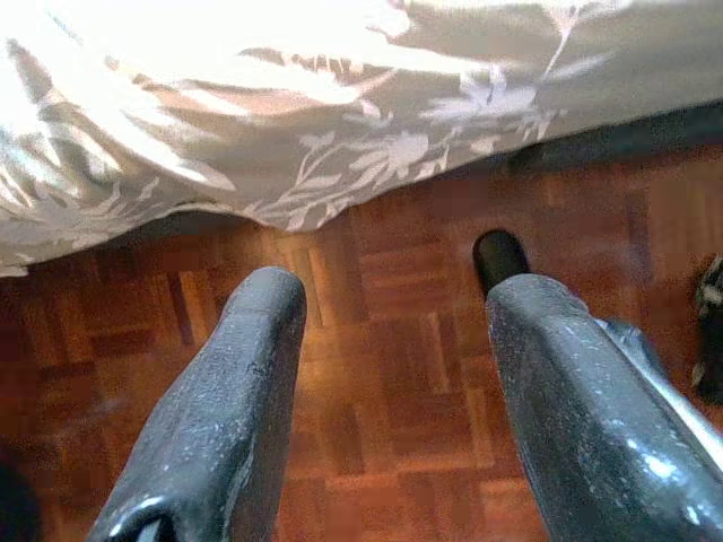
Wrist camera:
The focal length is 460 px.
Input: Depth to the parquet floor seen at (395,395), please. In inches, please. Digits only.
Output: 29.1
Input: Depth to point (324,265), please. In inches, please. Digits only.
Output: 28.6
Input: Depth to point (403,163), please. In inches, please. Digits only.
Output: 14.4
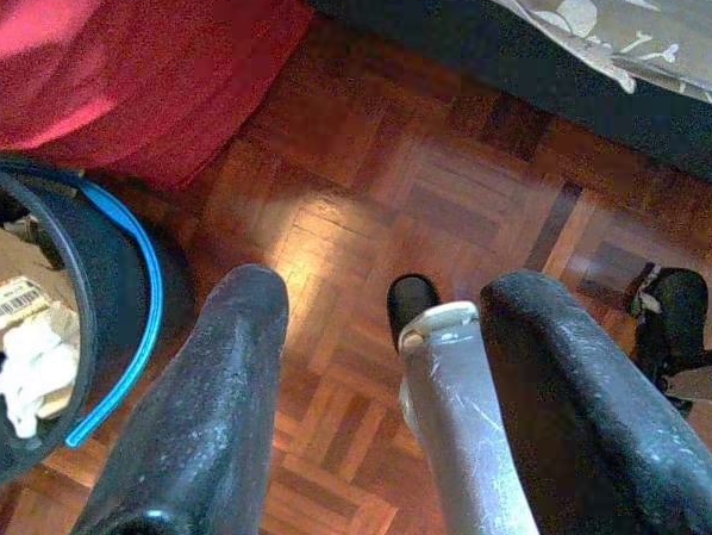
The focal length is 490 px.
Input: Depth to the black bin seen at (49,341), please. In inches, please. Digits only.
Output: 17.7
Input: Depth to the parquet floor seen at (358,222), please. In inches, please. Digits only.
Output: 25.4
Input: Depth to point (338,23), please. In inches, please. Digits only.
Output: 24.5
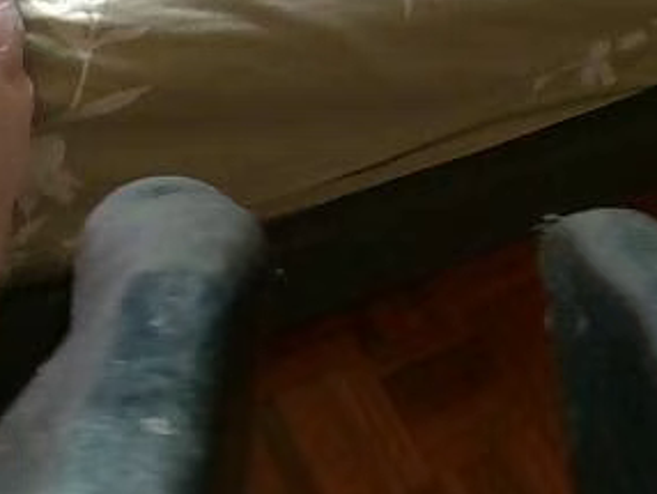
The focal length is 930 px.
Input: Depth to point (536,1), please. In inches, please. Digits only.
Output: 24.3
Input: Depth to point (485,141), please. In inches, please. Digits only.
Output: 28.8
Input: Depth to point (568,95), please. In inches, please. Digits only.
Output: 28.7
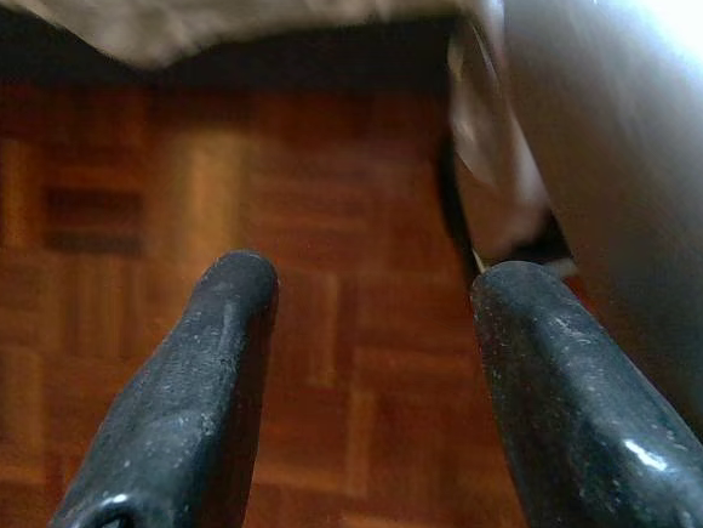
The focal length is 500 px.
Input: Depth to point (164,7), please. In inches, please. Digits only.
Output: 9.4
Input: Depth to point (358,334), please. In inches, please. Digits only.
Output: 21.9
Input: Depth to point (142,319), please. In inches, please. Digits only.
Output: 23.0
